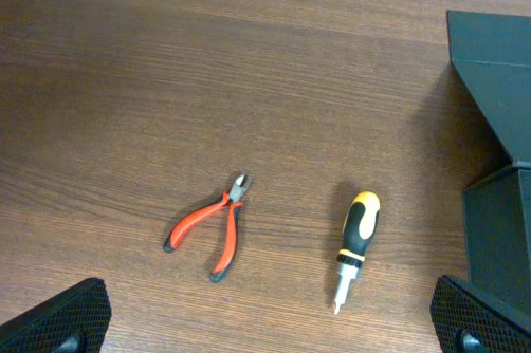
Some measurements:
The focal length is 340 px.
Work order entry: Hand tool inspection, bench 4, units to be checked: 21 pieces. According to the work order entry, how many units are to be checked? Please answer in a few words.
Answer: 21 pieces.
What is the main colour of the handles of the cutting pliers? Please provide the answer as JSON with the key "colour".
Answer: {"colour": "red"}
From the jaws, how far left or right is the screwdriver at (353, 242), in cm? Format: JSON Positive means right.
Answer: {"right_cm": 7.7}
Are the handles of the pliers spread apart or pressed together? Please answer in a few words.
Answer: Spread apart.
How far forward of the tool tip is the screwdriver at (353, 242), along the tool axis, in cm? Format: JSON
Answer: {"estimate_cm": 19.2}
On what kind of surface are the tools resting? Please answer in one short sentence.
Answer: The tools are resting on a brown surface with a wood-grain appearance.
